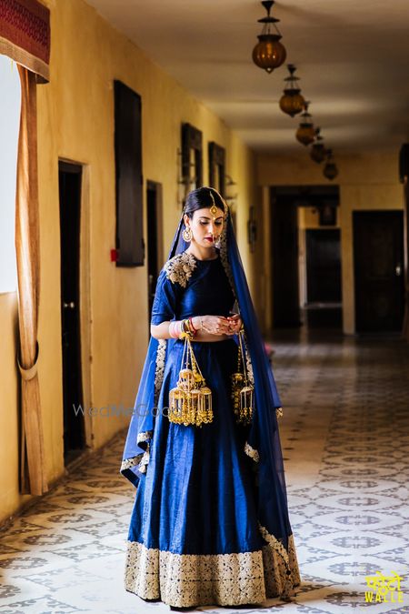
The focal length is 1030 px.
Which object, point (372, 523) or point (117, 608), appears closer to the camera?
point (117, 608)

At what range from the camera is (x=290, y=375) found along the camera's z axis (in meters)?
13.1

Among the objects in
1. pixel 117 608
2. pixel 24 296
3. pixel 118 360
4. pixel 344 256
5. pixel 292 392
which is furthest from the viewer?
pixel 344 256

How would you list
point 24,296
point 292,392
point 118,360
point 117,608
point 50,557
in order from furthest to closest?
1. point 292,392
2. point 118,360
3. point 24,296
4. point 50,557
5. point 117,608

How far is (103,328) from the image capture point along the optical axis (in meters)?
8.20

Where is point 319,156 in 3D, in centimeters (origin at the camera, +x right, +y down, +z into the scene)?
(166, -218, 1486)

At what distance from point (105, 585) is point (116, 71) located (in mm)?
5221

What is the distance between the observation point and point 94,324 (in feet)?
25.9

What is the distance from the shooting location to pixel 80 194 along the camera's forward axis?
304 inches

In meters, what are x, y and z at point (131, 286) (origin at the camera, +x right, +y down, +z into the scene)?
(-0.66, -0.19, 9.23)

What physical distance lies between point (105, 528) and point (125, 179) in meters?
3.87

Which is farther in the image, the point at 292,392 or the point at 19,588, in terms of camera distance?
the point at 292,392

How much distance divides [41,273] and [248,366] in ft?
8.25

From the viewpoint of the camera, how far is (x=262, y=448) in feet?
14.3

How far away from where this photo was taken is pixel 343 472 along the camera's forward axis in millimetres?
7086

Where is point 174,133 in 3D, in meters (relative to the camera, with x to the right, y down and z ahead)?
(-0.33, -1.90, 11.25)

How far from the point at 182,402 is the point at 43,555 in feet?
4.64

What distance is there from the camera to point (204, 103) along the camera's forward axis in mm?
13219

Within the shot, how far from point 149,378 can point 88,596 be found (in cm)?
98

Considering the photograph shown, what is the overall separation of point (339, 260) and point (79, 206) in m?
26.9

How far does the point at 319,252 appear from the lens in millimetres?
34312

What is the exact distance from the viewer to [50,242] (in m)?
6.81
